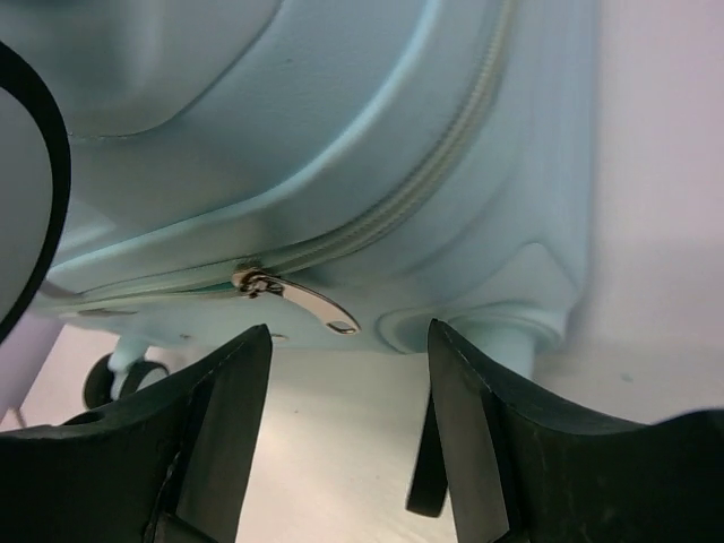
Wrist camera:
Which one's further back, the point at column 191, row 111 or the point at column 304, row 274? Answer: The point at column 304, row 274, it's more distant.
Estimate how far from the lens the point at column 289, row 65 is. Answer: Looks like 8.0cm.
Is the point at column 553, row 118 in front of the point at column 41, row 330, as seen from the camera? Answer: yes
Camera distance of the point at column 270, row 91? Answer: It's roughly 8.3cm from the lens.
What distance separates the point at column 413, row 259 from the camera? Answer: The depth is 12.0cm.
